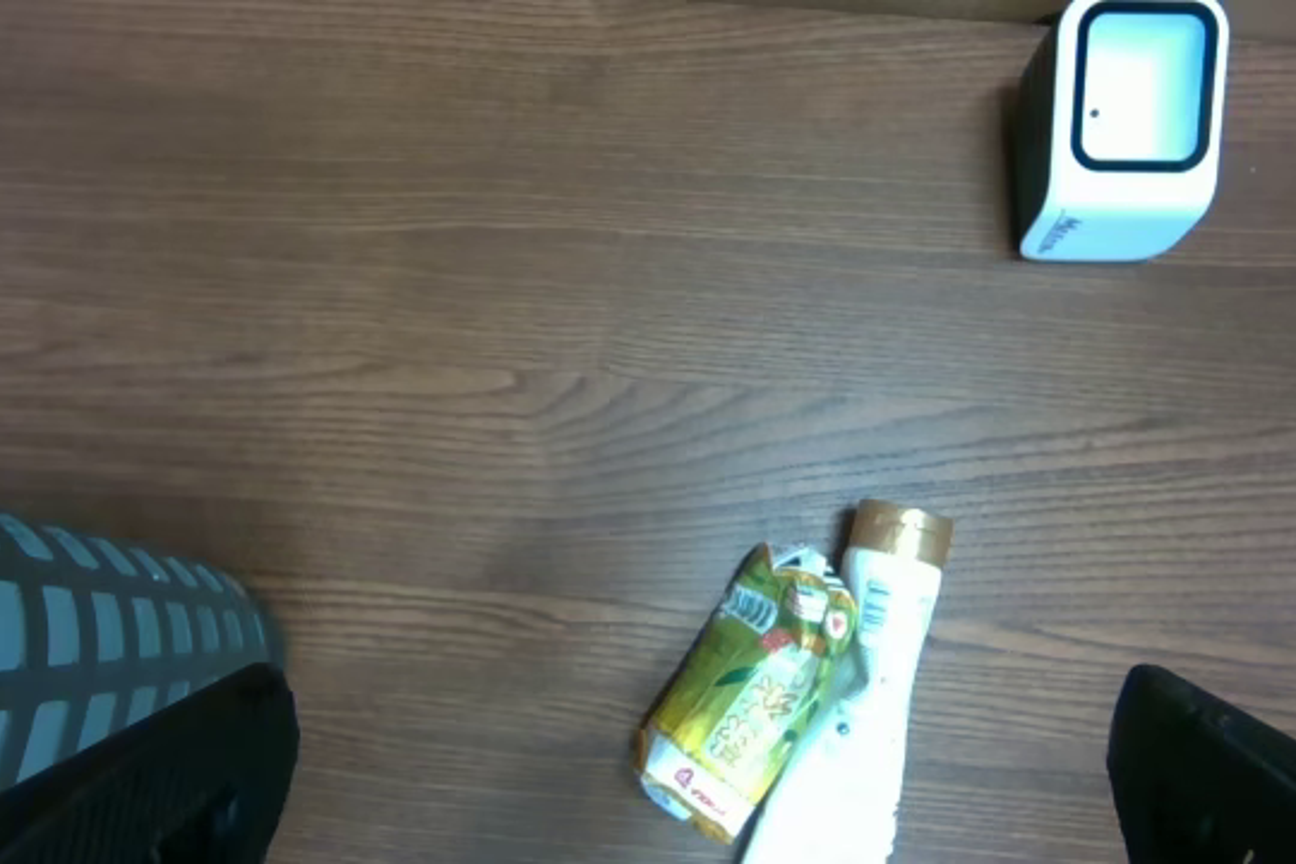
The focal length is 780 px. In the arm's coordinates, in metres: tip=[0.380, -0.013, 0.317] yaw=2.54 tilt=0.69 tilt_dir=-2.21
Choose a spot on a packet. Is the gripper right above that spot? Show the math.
Packet: pixel (726, 723)
Going straight down, the gripper lands at: (667, 642)
Error right in the image ≈ 0.027 m
Error up in the image ≈ -0.035 m
Image right, in the arm's axes = (cos(yaw), sin(yaw)) = (cos(2.54), sin(2.54)) = (-0.824, 0.566)
Image up, in the arm's axes = (-sin(yaw), cos(yaw)) = (-0.566, -0.824)
Move = error right × image right + error up × image up = 0.027 × (-0.824, 0.566) + (-0.035) × (-0.566, -0.824) = (-0.002, 0.044) m
Target = tip + move = (0.380, -0.013) + (-0.002, 0.044) = (0.378, 0.031) m
Length of the move = √((-0.002)² + 0.044²) = 0.044 m
Lined up (within 0.02 m)? 0.044 ≥ 0.02, so no
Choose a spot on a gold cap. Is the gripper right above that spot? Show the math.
Gold cap: pixel (896, 529)
Going straight down, the gripper lands at: (667, 642)
Error right in the image ≈ 0.109 m
Error up in the image ≈ 0.054 m
Image right, in the arm's axes = (cos(yaw), sin(yaw)) = (cos(2.54), sin(2.54)) = (-0.824, 0.566)
Image up, in the arm's axes = (-sin(yaw), cos(yaw)) = (-0.566, -0.824)
Move = error right × image right + error up × image up = 0.109 × (-0.824, 0.566) + 0.054 × (-0.566, -0.824) = (-0.120, 0.017) m
Target = tip + move = (0.380, -0.013) + (-0.120, 0.017) = (0.260, 0.004) m
Length of the move = √((-0.120)² + 0.017²) = 0.121 m
Lined up (within 0.02 m)? 0.121 ≥ 0.02, so no
